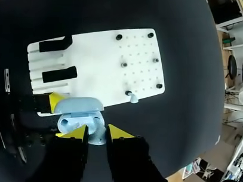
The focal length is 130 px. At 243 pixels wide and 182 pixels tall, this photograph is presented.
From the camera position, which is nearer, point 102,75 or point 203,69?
point 102,75

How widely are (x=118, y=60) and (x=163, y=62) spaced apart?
4.69 inches

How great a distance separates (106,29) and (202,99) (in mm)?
369

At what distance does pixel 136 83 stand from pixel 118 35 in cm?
11.1

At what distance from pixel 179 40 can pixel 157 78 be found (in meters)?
0.14

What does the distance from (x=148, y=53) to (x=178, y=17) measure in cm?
17.7

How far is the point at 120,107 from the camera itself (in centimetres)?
27.8

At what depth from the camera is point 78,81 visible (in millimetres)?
241

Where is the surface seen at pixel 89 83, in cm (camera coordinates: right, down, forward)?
(-6.4, -1.4, 24.8)

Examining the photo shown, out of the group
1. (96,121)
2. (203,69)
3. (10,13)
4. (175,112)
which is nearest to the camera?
(96,121)

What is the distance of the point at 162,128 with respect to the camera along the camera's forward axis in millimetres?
322

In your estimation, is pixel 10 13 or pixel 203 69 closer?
pixel 10 13

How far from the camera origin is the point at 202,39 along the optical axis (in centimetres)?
34.7

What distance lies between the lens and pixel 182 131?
1.150 feet

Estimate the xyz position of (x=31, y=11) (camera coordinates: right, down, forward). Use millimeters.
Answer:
(-200, -184, 192)

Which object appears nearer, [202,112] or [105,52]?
[105,52]

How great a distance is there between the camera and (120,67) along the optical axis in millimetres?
264

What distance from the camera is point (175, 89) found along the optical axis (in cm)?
32.0

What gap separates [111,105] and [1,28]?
0.33m

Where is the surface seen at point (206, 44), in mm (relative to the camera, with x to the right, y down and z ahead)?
(312, -154, 356)

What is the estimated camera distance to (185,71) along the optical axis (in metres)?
0.33

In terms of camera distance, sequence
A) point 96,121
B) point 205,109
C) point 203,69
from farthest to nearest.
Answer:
1. point 205,109
2. point 203,69
3. point 96,121

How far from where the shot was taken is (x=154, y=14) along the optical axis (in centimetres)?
28.2
